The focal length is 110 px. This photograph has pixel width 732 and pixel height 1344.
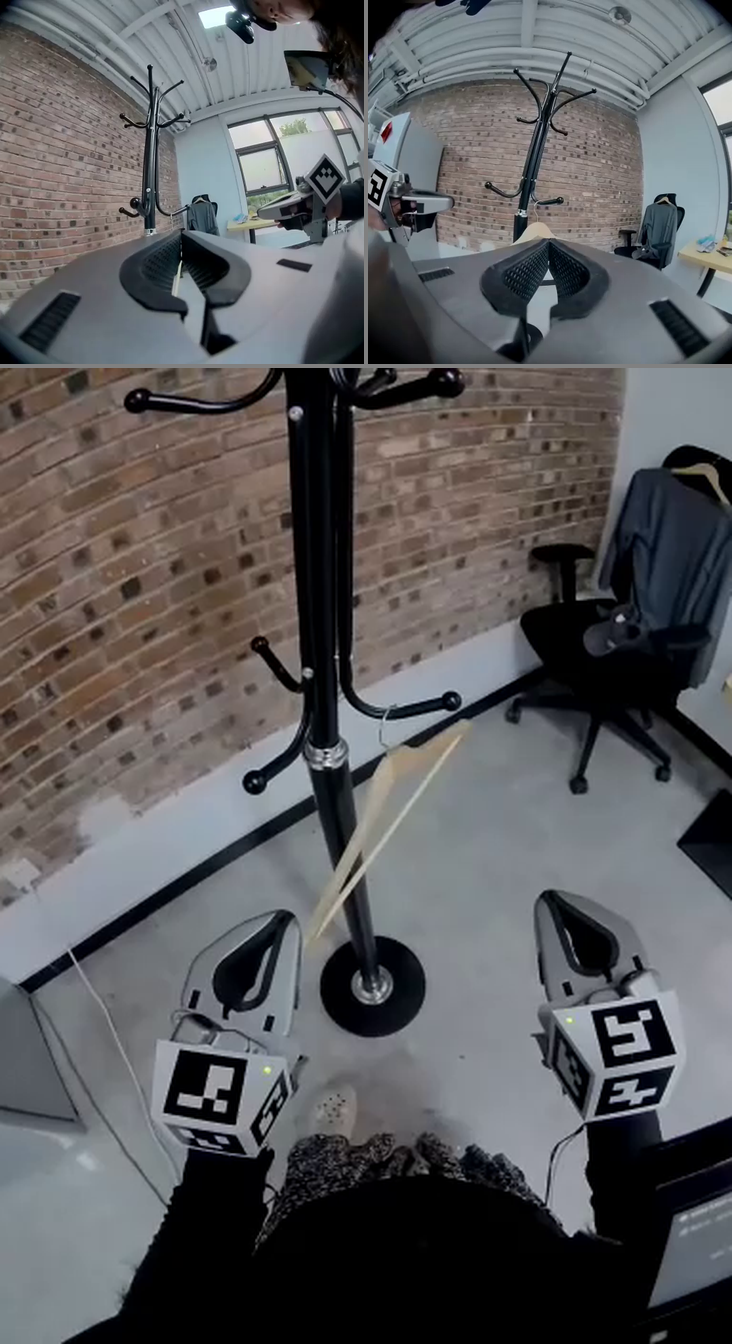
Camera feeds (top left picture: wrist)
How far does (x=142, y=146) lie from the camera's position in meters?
1.323

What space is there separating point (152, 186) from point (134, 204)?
141 mm

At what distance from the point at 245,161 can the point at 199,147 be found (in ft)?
3.317

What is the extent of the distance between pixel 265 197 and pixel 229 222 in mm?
1114

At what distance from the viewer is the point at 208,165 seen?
198.7cm

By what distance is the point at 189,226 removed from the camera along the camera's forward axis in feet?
5.711

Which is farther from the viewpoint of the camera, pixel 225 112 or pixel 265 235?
pixel 225 112

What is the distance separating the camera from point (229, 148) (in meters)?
1.858

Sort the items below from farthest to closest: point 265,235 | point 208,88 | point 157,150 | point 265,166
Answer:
point 265,166 → point 208,88 → point 265,235 → point 157,150

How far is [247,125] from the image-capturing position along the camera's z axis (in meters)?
2.029

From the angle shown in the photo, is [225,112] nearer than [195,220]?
No

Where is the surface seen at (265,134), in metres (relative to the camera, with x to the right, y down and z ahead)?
(1.807, -1.013, 1.842)

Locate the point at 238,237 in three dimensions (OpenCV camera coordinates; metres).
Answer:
(0.948, 0.929, 1.570)

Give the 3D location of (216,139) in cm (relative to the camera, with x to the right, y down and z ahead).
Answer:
(68.8, -85.9, 199.8)

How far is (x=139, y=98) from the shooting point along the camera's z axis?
50.24 inches

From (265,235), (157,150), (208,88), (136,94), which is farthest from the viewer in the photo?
(208,88)

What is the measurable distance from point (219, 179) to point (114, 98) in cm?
196.2

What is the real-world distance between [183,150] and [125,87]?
1.563m

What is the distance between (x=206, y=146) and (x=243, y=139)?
2.803 feet

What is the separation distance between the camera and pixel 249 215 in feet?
4.452

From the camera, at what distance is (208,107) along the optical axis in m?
2.041

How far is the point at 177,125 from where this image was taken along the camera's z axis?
1954 millimetres

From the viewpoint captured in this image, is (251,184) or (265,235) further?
(251,184)
